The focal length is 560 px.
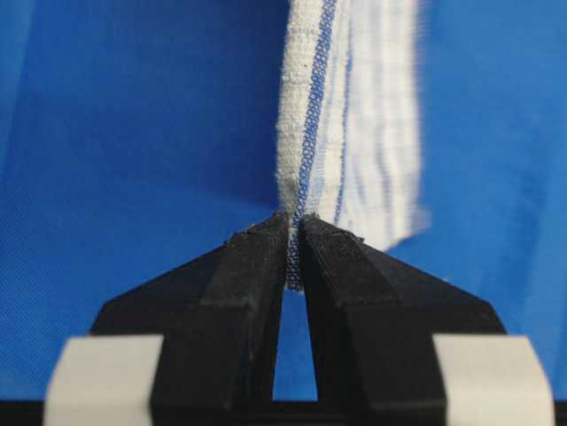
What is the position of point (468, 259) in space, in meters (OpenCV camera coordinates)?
(0.095, 0.024, 0.273)

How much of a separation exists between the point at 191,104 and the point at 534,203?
17.3cm

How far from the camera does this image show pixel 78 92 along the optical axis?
268 millimetres

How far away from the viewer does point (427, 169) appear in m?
0.272

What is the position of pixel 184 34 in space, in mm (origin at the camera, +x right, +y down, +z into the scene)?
(-42, -83, 269)

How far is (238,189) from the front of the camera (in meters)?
0.269

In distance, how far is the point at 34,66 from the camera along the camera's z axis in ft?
0.877

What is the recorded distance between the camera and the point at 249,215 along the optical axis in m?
0.268

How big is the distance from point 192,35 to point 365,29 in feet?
0.269

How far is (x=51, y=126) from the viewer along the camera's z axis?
0.268 m

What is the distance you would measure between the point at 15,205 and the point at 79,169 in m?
0.035

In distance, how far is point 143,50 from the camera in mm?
268

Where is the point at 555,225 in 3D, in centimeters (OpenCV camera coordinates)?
(13.8, 0.8, 27.5)

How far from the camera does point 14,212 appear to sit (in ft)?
0.883

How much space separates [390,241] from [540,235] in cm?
7.5

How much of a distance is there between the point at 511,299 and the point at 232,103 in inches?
6.50

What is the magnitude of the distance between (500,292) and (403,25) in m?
0.137

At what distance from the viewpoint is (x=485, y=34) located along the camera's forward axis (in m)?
0.272
